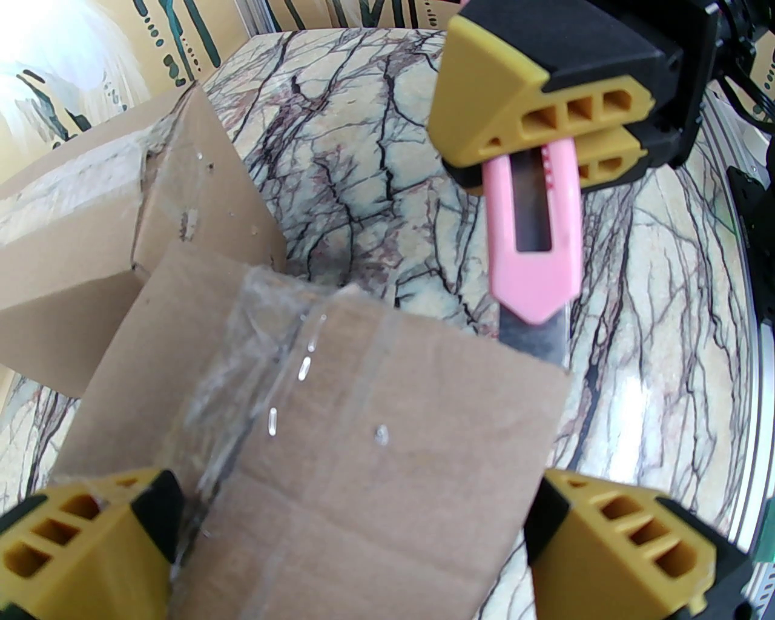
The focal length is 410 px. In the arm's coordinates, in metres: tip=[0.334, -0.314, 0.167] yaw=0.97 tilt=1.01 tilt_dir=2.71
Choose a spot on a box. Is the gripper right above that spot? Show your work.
Box: at (372, 444)
Going straight down, the gripper lands at: (330, 483)
Gap right in the picture ≈ 0.013 m
Gap up in the picture ≈ 0.008 m
Picture right, in the arm's axes = (cos(yaw), sin(yaw)) = (cos(0.97), sin(0.97)) = (0.565, 0.825)
Picture up, in the arm's axes = (-sin(yaw), cos(yaw)) = (-0.825, 0.565)
Move = gap right · picture right + gap up · picture up = 0.013 · (0.565, 0.825) + 0.008 · (-0.825, 0.565) = (0.001, 0.015) m
Target = tip + move = (0.334, -0.314) + (0.001, 0.015) = (0.335, -0.299) m
Length of the move = √(0.001² + 0.015²) = 0.015 m
Lined up (within 0.02 m)? 0.015 < 0.02, so yes
